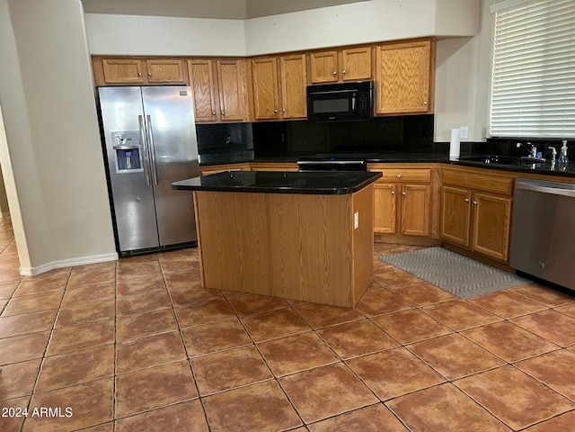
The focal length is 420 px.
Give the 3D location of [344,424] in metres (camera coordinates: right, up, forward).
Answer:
(0.24, -0.89, 1.78)

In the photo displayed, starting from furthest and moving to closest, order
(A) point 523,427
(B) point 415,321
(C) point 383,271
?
1. (C) point 383,271
2. (B) point 415,321
3. (A) point 523,427

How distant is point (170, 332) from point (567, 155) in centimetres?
340

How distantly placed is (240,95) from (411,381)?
387cm

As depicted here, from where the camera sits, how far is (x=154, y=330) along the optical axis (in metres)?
2.70

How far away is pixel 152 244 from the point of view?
4.39 metres

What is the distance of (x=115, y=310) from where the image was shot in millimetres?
3045

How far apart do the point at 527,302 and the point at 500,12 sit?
272 cm

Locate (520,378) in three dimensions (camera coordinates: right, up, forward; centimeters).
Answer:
(115, -80, 205)

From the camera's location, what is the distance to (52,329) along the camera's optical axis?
9.17 ft

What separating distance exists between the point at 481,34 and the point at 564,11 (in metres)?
0.84

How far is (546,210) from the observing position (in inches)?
117

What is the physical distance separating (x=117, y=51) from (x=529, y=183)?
13.4ft

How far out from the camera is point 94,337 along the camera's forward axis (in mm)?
2654

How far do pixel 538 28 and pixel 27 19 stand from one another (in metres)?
4.44

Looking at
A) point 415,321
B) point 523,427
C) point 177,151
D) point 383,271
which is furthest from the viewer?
point 177,151

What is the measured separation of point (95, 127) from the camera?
13.1 ft

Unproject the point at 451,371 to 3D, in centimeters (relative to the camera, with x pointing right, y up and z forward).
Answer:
(84, -79, 212)

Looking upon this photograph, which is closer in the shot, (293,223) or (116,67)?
(293,223)

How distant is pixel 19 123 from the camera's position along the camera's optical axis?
12.2 ft

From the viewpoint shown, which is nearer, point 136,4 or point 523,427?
point 523,427

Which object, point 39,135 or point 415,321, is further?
point 39,135

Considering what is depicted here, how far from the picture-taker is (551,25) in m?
3.50
